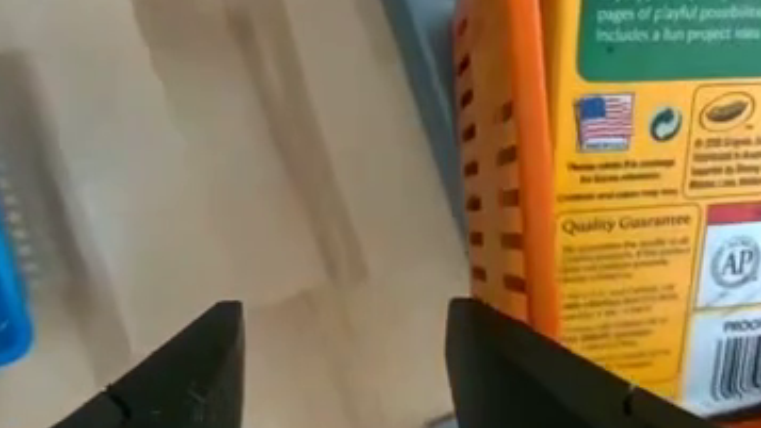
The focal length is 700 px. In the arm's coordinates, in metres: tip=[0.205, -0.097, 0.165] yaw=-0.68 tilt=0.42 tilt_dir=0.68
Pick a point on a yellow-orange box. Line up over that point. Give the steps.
Yellow-orange box: pixel (725, 122)
Where the gripper would land: (282, 292)
Offset right in the image ≈ 0.070 m
Offset up in the image ≈ 0.039 m
Image right, in the arm's axes = (cos(yaw), sin(yaw)) = (cos(-0.68), sin(-0.68)) = (0.778, -0.629)
Image up, in the arm's axes = (-sin(yaw), cos(yaw)) = (0.629, 0.778)
Move = offset right * image right + offset up * image up = 0.070 * (0.778, -0.629) + 0.039 * (0.629, 0.778) = (0.079, -0.014) m
Goal = tip + move = (0.205, -0.097) + (0.079, -0.014) = (0.284, -0.111) m
Distance to move = sqrt(0.079^2 + (-0.014)^2) = 0.080 m
Lined up before moving (within 0.02 m)? 0.080 >= 0.02, so no
